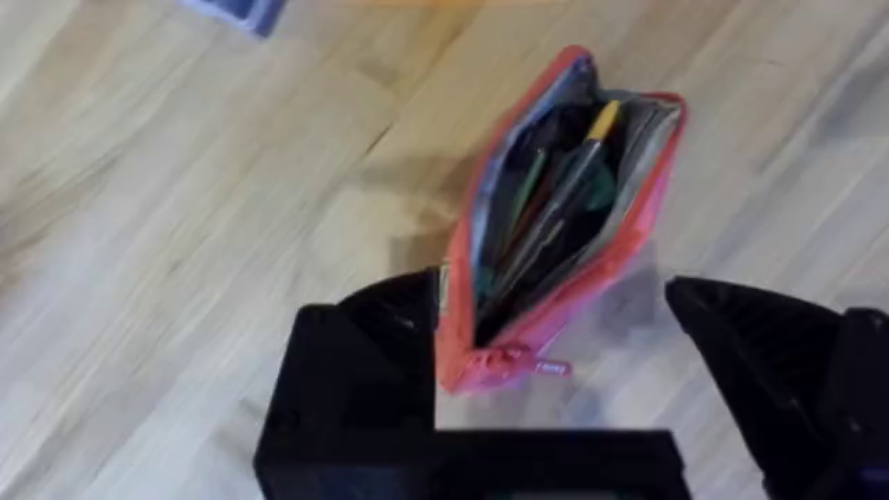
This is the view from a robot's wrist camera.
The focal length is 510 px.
Question: How big is the bag at <572, 167> along its longest side?
Answer: 8.2 in

Question: How wide is the bag at <572, 167>, for grasping purposes?
Answer: 3.7 in

